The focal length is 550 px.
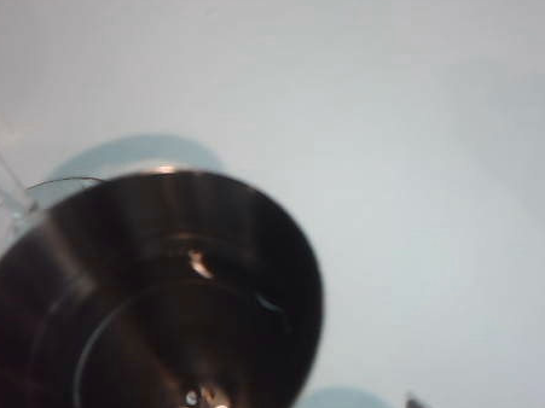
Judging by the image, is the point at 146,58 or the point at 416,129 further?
the point at 146,58

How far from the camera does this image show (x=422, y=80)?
0.264 metres

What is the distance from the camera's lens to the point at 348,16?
30.1 centimetres

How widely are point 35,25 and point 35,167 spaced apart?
0.114 m

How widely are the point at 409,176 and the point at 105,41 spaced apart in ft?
0.606

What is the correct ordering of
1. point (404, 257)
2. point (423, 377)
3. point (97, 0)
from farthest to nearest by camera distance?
point (97, 0) → point (404, 257) → point (423, 377)

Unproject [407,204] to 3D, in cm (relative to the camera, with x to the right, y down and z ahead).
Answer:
(5.5, 0.0, 21.9)

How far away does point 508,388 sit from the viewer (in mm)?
172

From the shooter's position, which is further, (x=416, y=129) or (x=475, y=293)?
(x=416, y=129)

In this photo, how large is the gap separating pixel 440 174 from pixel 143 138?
135 mm

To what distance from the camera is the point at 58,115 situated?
0.892 ft

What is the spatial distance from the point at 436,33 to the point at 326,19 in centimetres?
6.0

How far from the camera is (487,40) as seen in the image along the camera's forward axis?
277mm

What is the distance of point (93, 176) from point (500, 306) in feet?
0.570

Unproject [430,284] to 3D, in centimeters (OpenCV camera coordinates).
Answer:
(5.7, 2.9, 19.7)

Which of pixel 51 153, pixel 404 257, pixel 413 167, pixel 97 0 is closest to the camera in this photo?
pixel 404 257

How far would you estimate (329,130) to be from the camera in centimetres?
24.9

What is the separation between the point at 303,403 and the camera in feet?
0.578

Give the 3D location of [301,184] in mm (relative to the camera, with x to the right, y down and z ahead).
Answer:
(12, -8, 231)

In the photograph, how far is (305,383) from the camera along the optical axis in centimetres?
17.7

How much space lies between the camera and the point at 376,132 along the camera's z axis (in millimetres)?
245

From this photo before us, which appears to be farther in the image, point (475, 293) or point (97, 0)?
point (97, 0)

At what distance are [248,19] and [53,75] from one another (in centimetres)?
10.7
